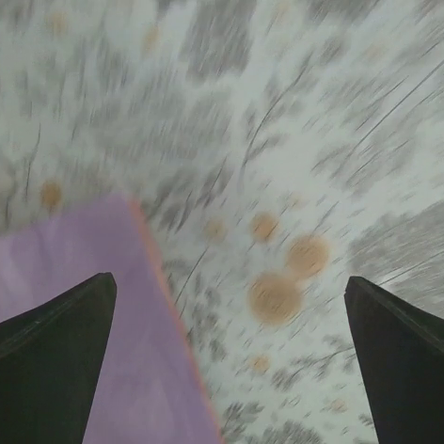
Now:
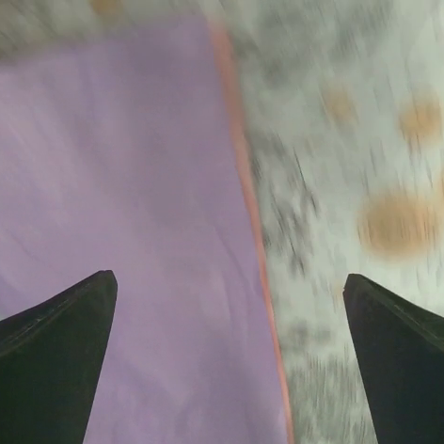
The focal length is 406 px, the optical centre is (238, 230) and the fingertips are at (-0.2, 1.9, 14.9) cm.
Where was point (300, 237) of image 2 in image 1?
[214, 329]
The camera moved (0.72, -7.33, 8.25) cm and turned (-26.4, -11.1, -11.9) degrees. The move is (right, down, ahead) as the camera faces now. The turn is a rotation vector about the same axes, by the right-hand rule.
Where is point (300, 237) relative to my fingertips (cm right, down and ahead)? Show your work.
Match in image 1: (214, 329)
Lens distortion: small
Without the rotation = (214, 329) rotated by (26.4, 11.1, 11.9) degrees = (294, 141)
Shift in y = 141 - 237 = -96 px
Pixels from centre = 141 - 230 = -89 px
Depth = (focal length · move down - pixels from centre · move ahead) / shift = (406 · (-7.33) - (-89) · 8.25) / (-96) = (-2975.98 - (-734.25)) / (-96) = -2241.73 / (-96) = 23.4 cm
Right of the camera = (x - centre x) · depth / focal length = (300 - 238) · 23.4 / 406 = 3.6 cm
Down from the camera = (y - centre y) · depth / focal length = (237 - 230) · 23.4 / 406 = 0.4 cm
Offset = (right, down, depth) - fingertips = (3.6, 0.4, 23.4) - (-0.2, 1.9, 14.9) = (3.8, -1.5, 8.5) cm
Between the fingers? no
